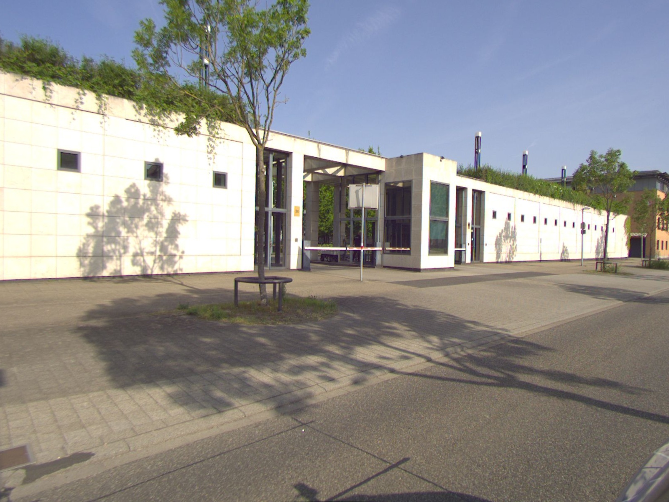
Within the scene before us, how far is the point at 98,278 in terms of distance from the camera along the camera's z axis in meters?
12.5

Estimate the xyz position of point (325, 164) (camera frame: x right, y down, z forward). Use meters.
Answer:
(-0.42, -4.13, 20.53)

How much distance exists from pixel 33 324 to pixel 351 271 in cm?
1267

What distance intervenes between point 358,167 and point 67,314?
1760 centimetres

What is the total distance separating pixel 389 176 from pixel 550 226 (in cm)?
2231

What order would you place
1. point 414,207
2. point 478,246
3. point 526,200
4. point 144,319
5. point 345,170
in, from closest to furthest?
point 144,319 → point 414,207 → point 345,170 → point 478,246 → point 526,200

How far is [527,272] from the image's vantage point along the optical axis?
2180cm

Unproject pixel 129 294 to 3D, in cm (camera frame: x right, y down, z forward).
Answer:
(-497, 101, 1008)

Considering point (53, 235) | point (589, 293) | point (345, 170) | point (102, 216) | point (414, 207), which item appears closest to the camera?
point (53, 235)

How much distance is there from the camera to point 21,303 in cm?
846

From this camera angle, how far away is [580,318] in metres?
9.23

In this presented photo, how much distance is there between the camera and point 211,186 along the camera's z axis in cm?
1514

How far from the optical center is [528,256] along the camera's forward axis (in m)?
33.8

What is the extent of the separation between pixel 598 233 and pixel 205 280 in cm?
4715

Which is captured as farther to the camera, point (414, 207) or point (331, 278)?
point (414, 207)

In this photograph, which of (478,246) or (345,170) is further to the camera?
(478,246)

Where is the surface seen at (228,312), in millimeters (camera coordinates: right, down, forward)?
(-2058, 1144, 8044)

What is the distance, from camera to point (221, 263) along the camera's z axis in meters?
15.5

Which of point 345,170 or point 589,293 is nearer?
point 589,293

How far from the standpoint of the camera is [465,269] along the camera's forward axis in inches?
858

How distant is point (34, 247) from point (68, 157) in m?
2.68

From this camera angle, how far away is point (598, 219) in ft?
151

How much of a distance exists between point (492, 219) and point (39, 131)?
2654 cm
